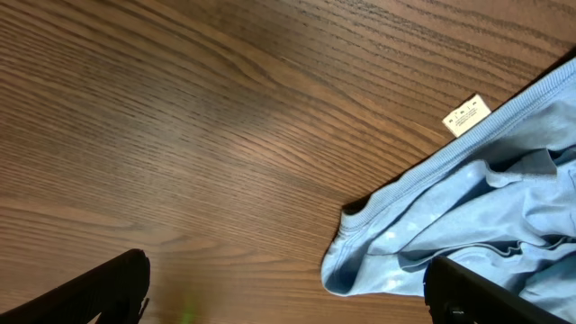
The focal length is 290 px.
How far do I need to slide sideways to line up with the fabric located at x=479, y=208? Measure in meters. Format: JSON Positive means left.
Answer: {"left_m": -0.154}
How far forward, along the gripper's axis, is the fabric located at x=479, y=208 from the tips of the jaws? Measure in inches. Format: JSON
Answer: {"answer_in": 4.9}
